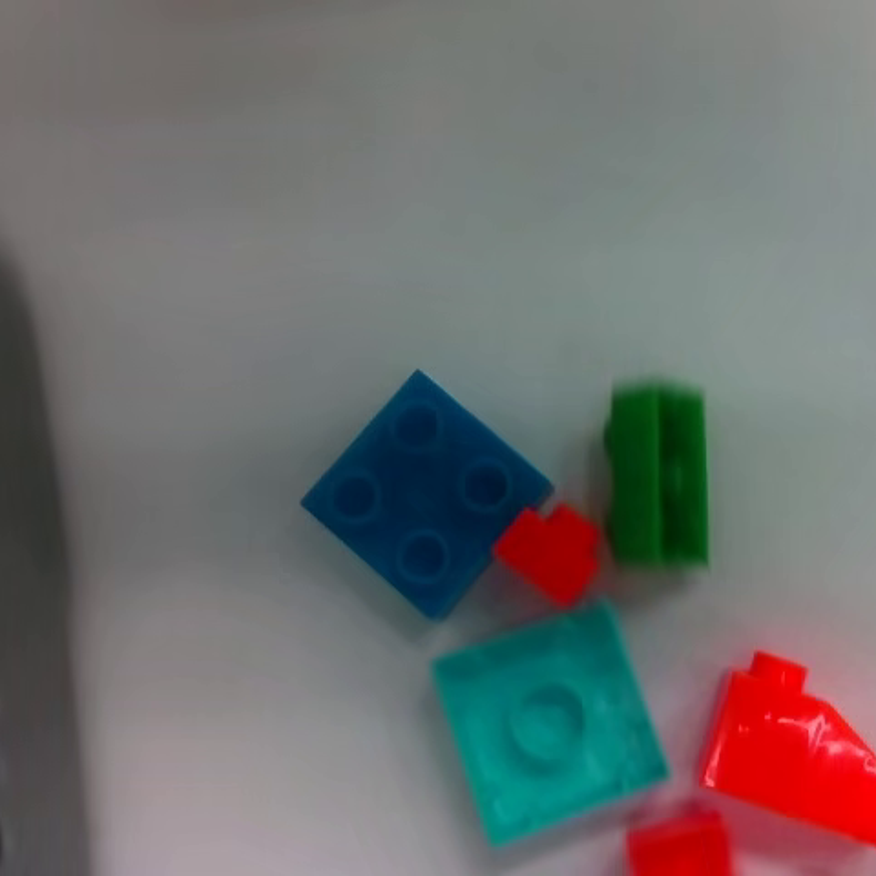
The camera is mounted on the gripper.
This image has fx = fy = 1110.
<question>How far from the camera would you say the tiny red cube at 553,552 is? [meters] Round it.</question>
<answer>0.18 m</answer>
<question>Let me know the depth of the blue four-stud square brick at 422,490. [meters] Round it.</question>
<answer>0.19 m</answer>
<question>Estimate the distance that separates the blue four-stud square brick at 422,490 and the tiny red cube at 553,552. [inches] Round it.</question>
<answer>1 in</answer>
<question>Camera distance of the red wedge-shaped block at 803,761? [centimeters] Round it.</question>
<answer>17 cm</answer>
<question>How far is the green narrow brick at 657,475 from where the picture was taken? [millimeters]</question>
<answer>182 mm</answer>
